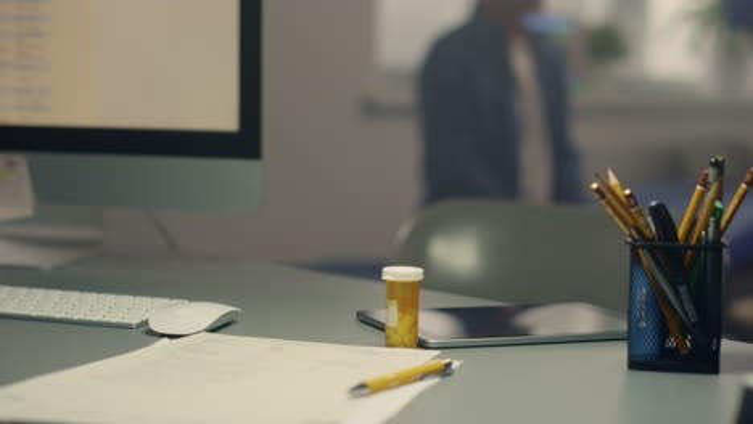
In this picture, how far from the camera is the pencil holder?
Answer:
The depth of the pencil holder is 1.49 meters.
In this picture, how far from the camera is the surface at [549, 238]?
Answer:
The depth of the surface at [549, 238] is 2.16 meters.
In this picture, how far from the camera is the pen @ [403, 378]?
Answer:
The depth of the pen @ [403, 378] is 1.40 meters.
In this picture, how far from the camera is the surface at [608, 191]?
Answer:
The depth of the surface at [608, 191] is 1.52 meters.
In this picture, how far from the camera is the computer mouse?
Answer:
The depth of the computer mouse is 1.63 meters.
In this picture, how far from the camera is the pill bottle?
Answer:
The depth of the pill bottle is 1.55 meters.
What depth would a depth sensor at the camera report for the surface at [89, 113]?
Answer:
Seen from the camera, the surface at [89, 113] lies at a depth of 2.04 meters.
